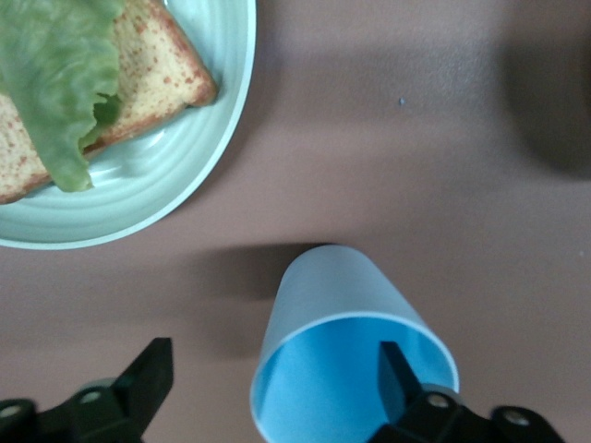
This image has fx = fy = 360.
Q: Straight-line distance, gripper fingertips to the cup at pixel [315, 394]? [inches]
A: around 1.0 inches
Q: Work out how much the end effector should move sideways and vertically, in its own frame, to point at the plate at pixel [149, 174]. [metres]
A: left by 0.064 metres, up by 0.086 metres
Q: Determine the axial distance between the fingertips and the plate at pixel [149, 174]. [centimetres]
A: around 2.0 centimetres
